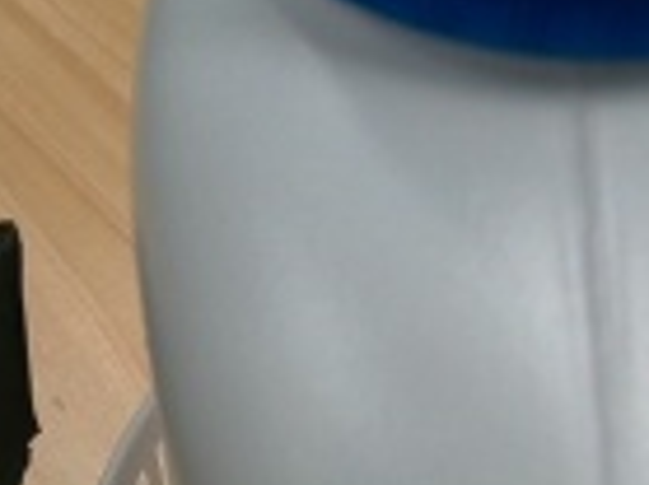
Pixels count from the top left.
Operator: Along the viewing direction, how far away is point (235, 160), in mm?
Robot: Point (235, 160) appears at a camera distance of 47 mm.
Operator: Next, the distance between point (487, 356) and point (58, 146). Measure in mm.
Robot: The distance separating point (487, 356) and point (58, 146) is roughly 313 mm.
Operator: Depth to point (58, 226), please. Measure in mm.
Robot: Point (58, 226) sits 316 mm from the camera.
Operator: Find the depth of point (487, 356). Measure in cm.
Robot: Relative to the camera, point (487, 356) sits at a depth of 4.2 cm.
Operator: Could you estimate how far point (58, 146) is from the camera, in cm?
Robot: The distance between the lens and point (58, 146) is 33.7 cm.
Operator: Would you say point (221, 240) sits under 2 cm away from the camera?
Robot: No.
